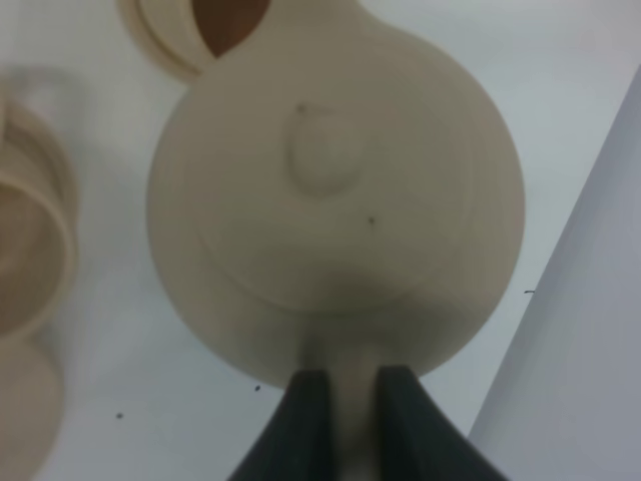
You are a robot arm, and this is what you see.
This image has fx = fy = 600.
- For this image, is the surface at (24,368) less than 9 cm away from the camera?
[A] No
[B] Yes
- A
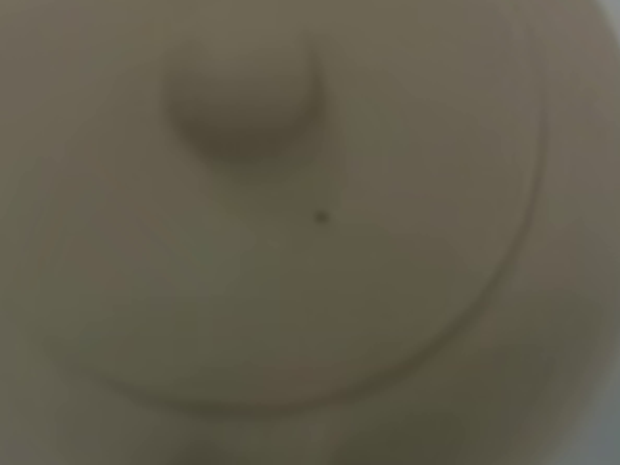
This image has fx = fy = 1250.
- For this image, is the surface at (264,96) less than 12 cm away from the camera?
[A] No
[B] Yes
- A
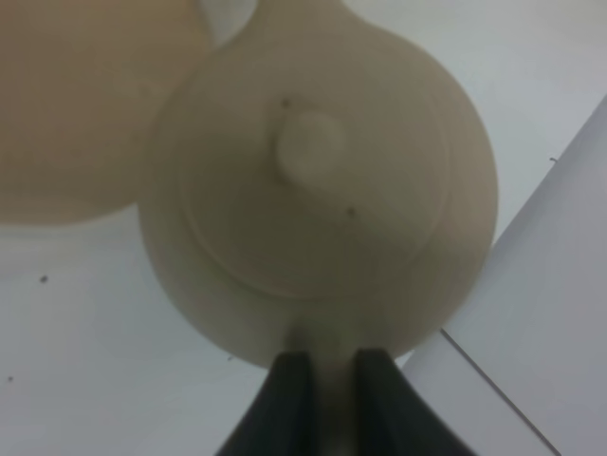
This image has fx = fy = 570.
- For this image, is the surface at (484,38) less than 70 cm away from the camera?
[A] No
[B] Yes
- B
